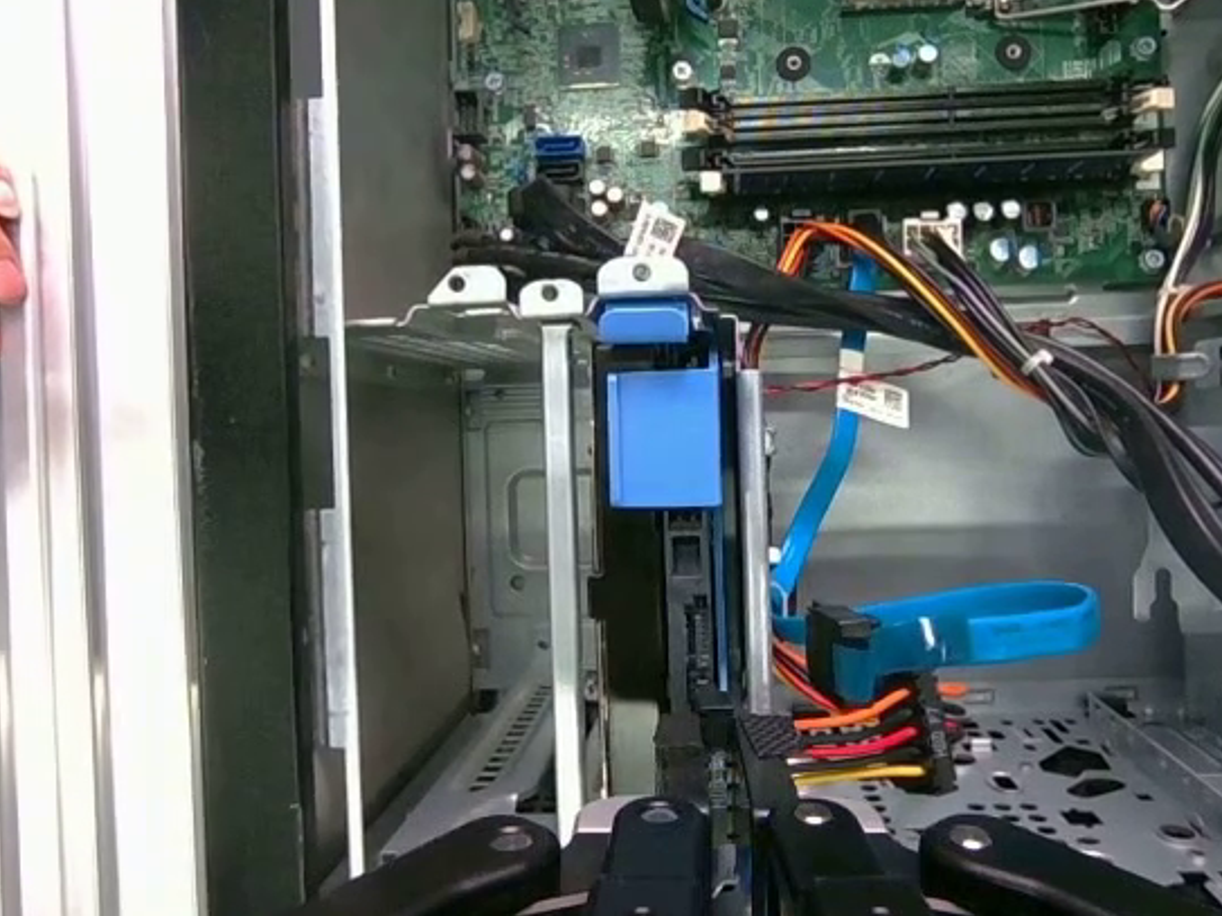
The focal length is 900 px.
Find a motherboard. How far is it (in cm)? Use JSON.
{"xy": [755, 48], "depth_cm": 31.1}
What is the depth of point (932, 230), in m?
0.281
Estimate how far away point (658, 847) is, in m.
0.105
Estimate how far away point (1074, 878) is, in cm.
9.9
